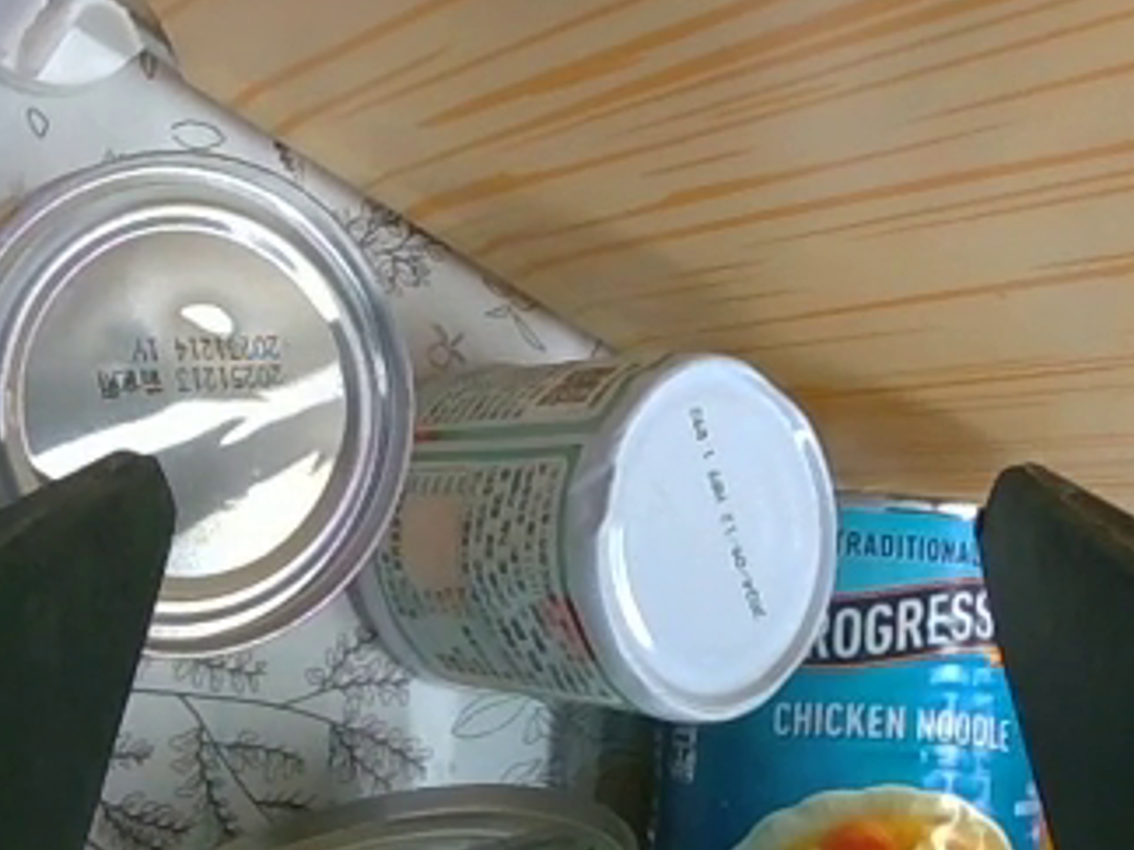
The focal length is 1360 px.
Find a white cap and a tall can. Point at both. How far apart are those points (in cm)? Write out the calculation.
White cap: at (705, 498), depth ≈ 24.0 cm
Tall can: at (845, 830), depth ≈ 26.1 cm
Gap across the image ≈ 7.3 cm
Depth gap = 26.1 − 24.0 = 2.1 cm
Total distance = √(gap across the image² + depth gap²) = √(7.3² + 2.1²) = 7.6 cm
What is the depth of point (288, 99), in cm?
24.4
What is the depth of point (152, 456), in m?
0.151
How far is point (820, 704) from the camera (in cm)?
26.6
